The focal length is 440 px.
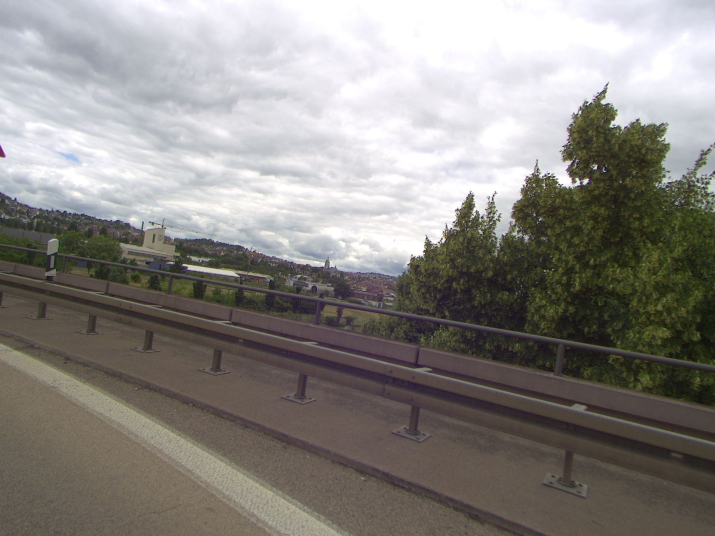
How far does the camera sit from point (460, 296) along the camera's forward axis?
829cm

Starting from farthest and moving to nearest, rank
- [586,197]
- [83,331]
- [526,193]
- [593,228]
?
[526,193]
[586,197]
[593,228]
[83,331]

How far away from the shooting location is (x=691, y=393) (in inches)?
235

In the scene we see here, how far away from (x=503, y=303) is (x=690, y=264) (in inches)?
123

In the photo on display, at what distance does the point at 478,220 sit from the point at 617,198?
7.98 feet

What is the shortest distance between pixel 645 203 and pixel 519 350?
10.9 ft

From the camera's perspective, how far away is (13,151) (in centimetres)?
838

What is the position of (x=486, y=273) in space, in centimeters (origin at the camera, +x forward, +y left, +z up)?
(800, -234, -10)

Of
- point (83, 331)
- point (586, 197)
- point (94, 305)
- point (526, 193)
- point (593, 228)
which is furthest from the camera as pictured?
point (526, 193)

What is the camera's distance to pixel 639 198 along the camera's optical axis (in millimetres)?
7267

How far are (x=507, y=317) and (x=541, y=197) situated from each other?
2.26 metres

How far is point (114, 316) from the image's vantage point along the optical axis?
19.5 ft

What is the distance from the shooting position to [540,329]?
7.56 m

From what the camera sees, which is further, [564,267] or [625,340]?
[564,267]

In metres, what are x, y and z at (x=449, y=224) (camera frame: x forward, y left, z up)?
(8.26, -1.73, 0.77)

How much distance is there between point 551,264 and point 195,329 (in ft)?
20.9

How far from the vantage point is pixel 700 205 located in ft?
26.7

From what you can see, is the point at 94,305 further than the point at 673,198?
No

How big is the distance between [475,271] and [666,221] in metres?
3.53

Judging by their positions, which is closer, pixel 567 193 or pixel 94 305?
pixel 94 305

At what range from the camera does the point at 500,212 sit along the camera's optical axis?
8.68m

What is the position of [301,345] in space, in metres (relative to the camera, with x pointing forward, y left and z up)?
(6.05, 0.77, -1.03)

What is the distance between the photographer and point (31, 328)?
6572 mm
